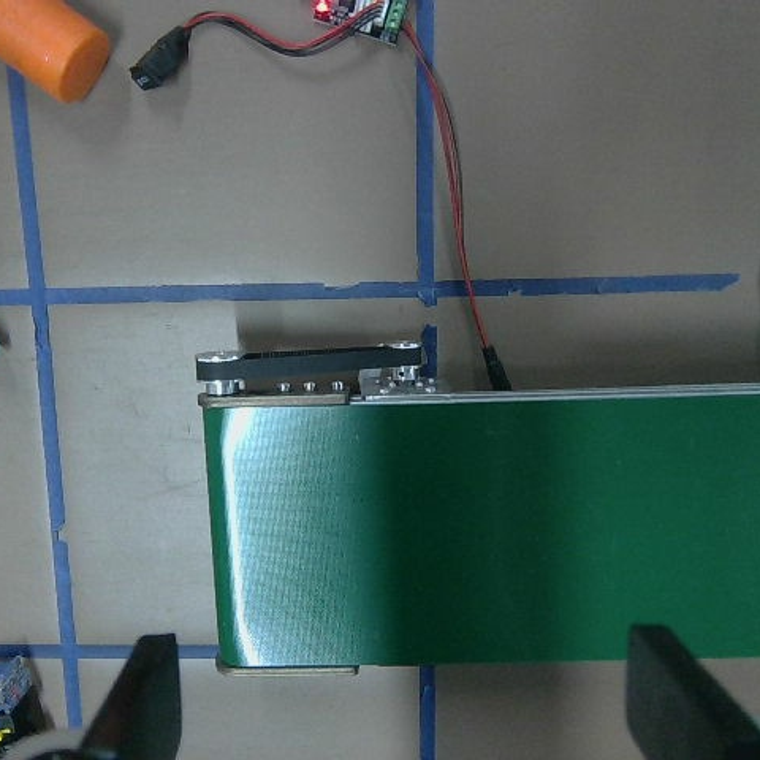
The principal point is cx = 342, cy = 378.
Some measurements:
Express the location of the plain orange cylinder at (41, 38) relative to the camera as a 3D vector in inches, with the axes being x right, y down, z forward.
[-6.3, -7.1, 15.3]

